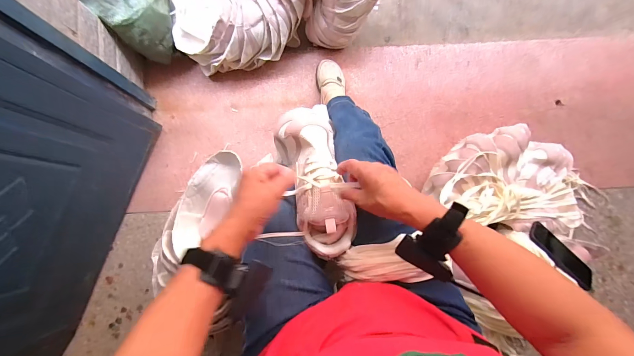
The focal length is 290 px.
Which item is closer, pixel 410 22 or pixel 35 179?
pixel 35 179

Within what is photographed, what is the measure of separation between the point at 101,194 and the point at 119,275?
10.32 inches

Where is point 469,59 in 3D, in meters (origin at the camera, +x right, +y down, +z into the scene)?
(0.508, -0.395, 0.968)

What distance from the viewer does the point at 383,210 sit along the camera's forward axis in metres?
0.374

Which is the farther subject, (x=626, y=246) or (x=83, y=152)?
(x=626, y=246)

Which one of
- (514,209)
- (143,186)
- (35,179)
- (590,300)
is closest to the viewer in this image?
(590,300)

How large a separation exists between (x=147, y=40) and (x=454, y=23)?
0.979 m

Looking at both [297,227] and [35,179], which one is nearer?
[297,227]

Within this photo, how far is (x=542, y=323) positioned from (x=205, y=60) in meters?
0.950

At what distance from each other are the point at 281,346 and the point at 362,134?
0.374m

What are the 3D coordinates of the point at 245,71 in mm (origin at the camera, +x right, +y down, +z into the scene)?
(-231, -347, 941)

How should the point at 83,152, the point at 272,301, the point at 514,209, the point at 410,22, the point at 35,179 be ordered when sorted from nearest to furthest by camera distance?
the point at 272,301 < the point at 35,179 < the point at 83,152 < the point at 514,209 < the point at 410,22

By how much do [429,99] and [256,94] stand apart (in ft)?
1.839

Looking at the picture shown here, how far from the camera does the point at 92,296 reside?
33.10 inches

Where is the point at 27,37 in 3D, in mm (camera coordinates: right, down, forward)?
(-526, -255, 527)

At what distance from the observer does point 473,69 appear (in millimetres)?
969

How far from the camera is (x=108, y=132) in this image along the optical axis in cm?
73.1

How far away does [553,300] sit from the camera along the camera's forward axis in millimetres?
263

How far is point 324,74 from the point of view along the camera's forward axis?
87.8 centimetres

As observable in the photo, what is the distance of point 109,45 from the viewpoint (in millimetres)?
773

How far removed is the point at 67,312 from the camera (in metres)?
0.755

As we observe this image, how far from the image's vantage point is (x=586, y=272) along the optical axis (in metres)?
0.701

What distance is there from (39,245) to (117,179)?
0.762ft
